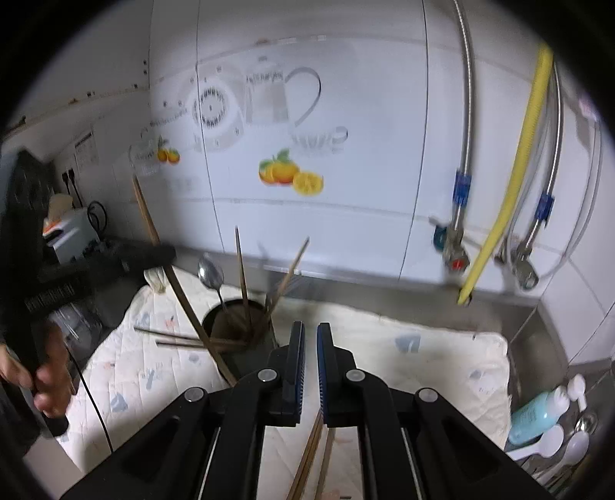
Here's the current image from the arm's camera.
extra depth of the point at (300, 439) over the point at (459, 90) (centimetres) = 8.1
depth to the point at (428, 107) (centimetres) = 21.7
the point at (275, 297) depth (from camera) (centimetres) = 31.7
closer to viewer the point at (171, 361) vs the point at (448, 145) = point at (448, 145)
the point at (237, 84) distance from lens (centimetres) = 25.5
the point at (448, 145) → the point at (237, 84) length (centimetres) = 30.3
